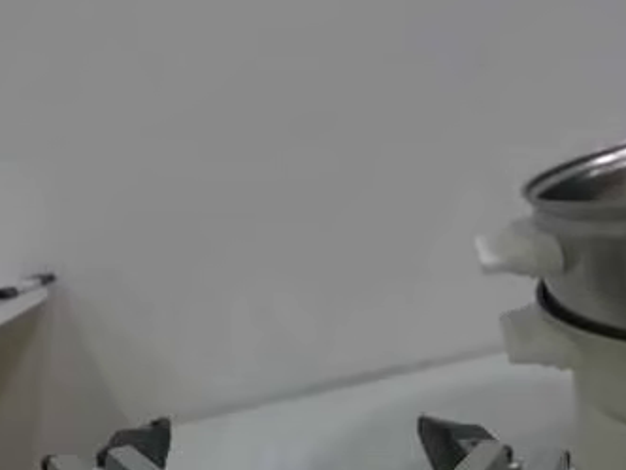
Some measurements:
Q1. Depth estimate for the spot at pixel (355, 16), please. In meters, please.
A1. 0.678 m

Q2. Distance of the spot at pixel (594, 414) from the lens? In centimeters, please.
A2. 38.2 cm

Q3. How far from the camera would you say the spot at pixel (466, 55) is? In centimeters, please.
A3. 68.0 cm

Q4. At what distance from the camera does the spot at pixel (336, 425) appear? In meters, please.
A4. 0.634 m

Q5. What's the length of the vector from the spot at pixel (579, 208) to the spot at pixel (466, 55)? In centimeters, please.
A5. 39.3 cm

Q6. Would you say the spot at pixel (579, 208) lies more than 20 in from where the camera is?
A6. nope

